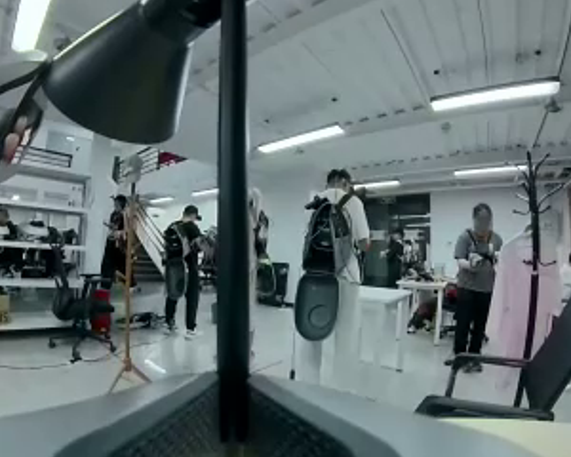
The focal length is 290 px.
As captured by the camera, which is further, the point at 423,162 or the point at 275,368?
the point at 423,162

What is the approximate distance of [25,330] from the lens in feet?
7.85

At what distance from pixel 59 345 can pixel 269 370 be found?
7.141 ft

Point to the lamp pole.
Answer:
(235,233)

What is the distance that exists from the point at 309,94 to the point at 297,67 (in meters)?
0.55

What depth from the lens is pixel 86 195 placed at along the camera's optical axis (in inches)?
123.14

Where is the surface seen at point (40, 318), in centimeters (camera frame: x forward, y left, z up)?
(253.4, 285.5, -108.0)

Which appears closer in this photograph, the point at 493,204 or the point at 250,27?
the point at 250,27

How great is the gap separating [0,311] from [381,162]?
6.41m

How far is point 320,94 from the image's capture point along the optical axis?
10.822 ft

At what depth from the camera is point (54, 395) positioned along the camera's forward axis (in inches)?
56.61

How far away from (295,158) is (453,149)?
2804mm

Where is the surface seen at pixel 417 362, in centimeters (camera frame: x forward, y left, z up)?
(276.0, -141.6, -137.6)

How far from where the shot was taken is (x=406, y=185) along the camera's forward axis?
5.53m

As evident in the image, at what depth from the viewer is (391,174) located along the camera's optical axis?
5446mm

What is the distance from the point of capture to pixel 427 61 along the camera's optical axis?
2.54 meters

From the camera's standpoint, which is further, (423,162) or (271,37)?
(423,162)

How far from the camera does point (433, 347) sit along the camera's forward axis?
325.5 centimetres
